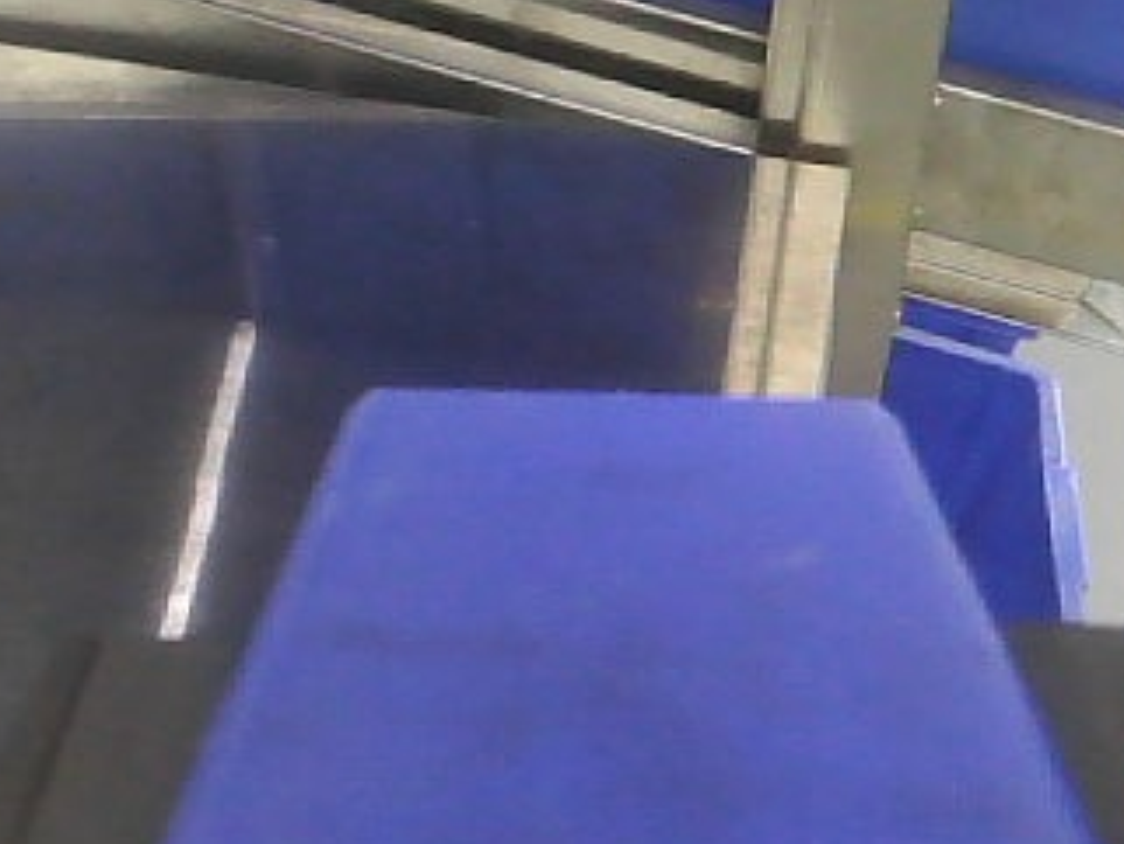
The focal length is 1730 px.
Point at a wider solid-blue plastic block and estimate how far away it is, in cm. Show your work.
Location: (628, 824)
Opposite edges: (194, 782), (1062, 782)
Size in the image = 1062 − 194 = 868 px
Actual size ≈ 3.9 cm
Distance = focal length × actual size ÷ size in the image = 1730 × 3.9 ÷ 868 = 7.8 cm
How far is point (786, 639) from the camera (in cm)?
8.9
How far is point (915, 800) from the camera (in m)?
0.08
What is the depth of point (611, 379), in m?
0.53
